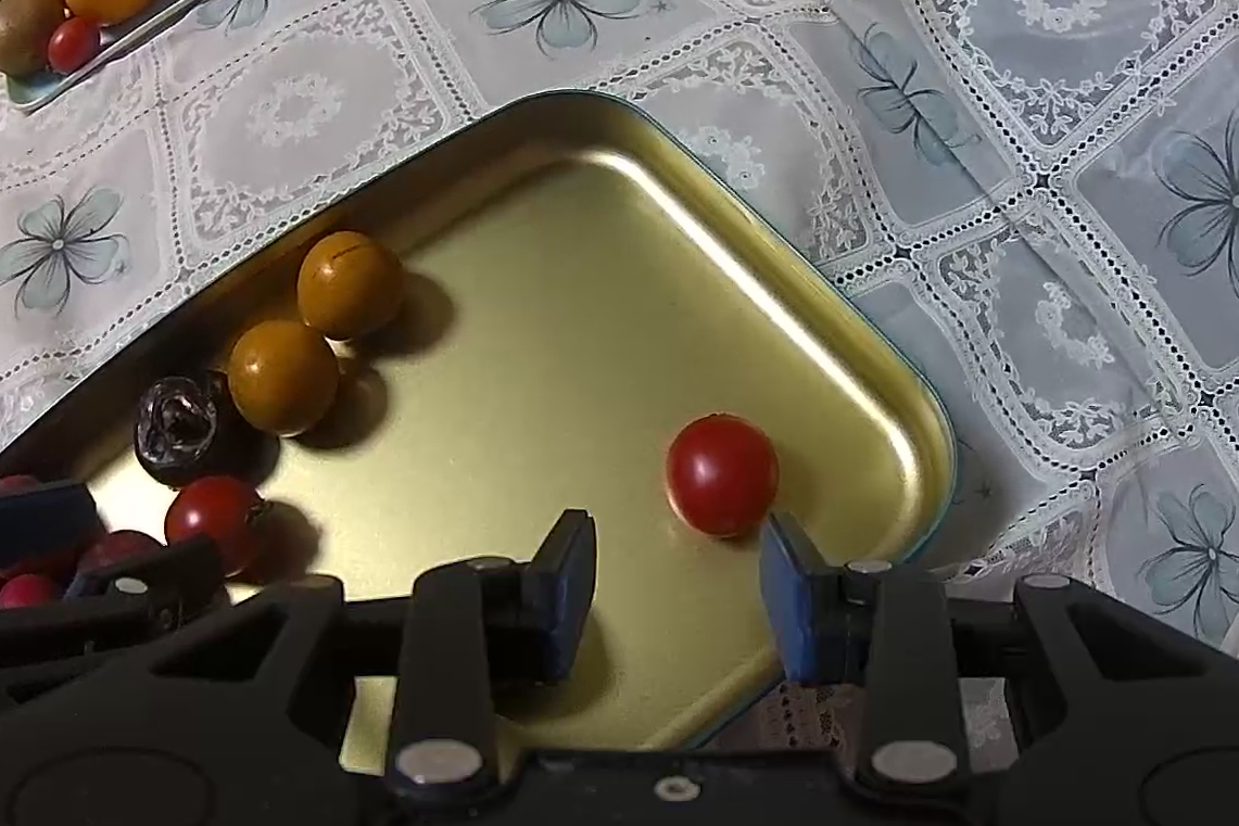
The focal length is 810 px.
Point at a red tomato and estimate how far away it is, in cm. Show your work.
Position in the image: (718, 460)
Edges: (722, 415), (722, 537)
Span in the image = 537 - 415 = 122 px
Physical span ≈ 3.6 cm
Depth = focal length · physical span / span in the image = 810 · 3.6 / 122 = 23.9 cm
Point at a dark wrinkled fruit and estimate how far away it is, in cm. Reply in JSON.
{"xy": [193, 431], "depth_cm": 23.0}
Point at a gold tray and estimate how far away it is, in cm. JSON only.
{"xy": [597, 299], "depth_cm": 28.2}
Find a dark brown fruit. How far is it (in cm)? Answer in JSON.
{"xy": [24, 18], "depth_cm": 32.3}
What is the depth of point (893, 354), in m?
0.24
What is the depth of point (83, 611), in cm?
10.7
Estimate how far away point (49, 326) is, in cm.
26.6
